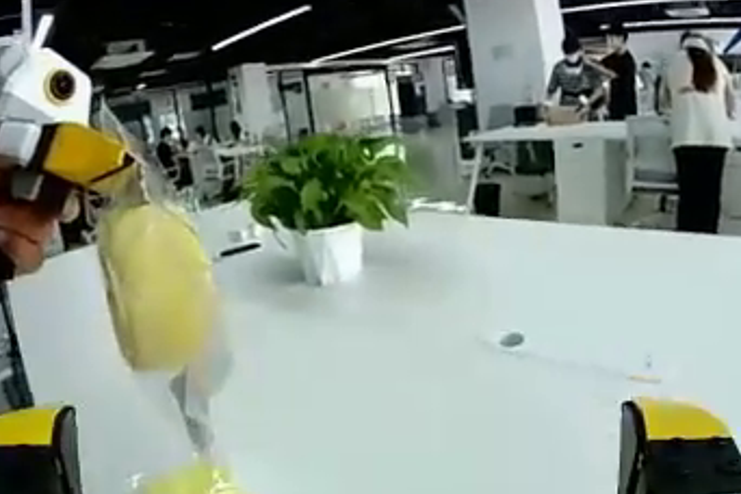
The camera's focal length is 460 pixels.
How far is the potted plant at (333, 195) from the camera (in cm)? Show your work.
True size: about 27.4 cm
Opposite edges: (290, 234), (391, 145)
Size in the image = sqrt((391 - 290)^2 + (234 - 145)^2) = 135 px
Depth = focal length * true size / size in the image = 460 * 27.4 / 135 = 93.4 cm
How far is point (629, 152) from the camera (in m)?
2.747
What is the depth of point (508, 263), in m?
0.914
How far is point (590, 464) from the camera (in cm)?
35.6
